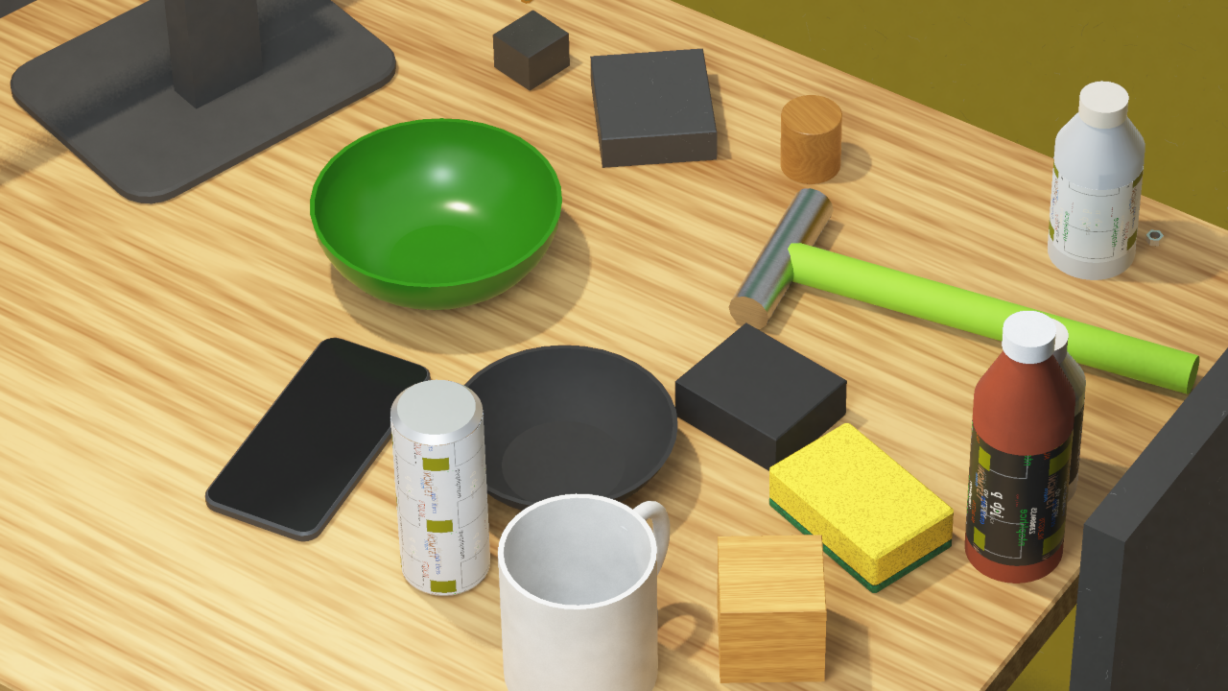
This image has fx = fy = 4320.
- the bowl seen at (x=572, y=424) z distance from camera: 8.7 ft
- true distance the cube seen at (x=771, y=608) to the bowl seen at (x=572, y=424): 0.8 ft
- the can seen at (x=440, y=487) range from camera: 8.1 ft
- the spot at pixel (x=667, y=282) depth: 9.0 ft
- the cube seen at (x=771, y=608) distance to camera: 8.1 ft
